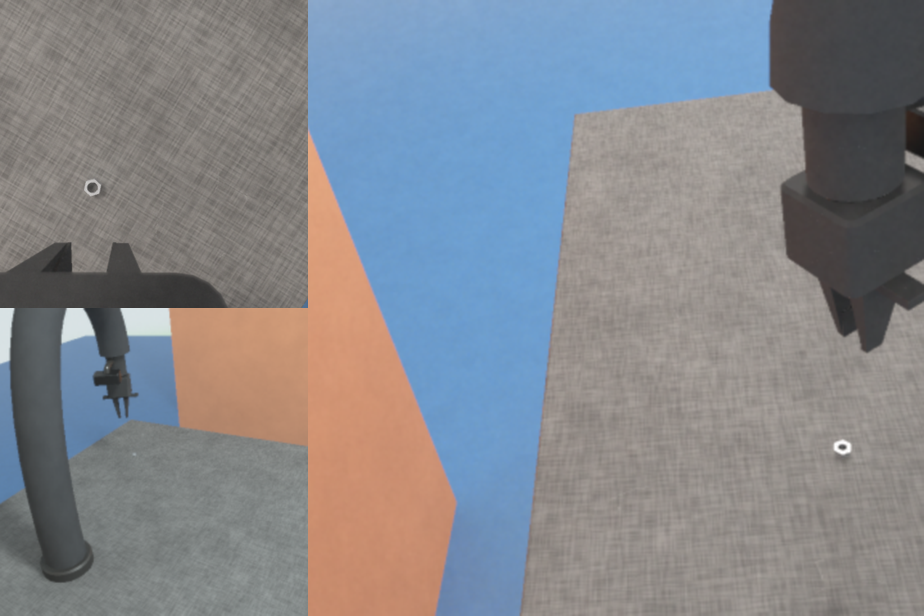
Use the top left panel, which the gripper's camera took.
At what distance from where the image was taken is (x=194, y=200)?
216 millimetres

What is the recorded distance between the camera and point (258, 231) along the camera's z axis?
22.0 centimetres

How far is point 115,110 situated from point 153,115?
0.078ft

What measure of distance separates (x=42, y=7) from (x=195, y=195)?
0.150 meters

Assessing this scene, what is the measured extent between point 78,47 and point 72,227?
11.4 centimetres

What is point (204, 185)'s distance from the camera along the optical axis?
21.5 cm

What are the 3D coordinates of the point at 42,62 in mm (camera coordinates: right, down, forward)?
(-68, -56, 202)

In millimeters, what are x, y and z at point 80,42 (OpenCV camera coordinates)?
(-45, -68, 202)

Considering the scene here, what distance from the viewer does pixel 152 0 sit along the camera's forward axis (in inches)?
7.97

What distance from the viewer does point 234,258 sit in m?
0.221

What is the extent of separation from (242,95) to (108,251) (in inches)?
5.19

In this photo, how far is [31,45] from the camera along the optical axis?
0.201 metres

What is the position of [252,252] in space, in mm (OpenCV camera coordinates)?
(64, 65, 221)

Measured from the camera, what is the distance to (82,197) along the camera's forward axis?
8.32 inches

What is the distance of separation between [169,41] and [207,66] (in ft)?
0.094

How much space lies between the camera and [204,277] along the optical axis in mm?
221

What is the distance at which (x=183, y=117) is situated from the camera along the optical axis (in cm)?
21.0
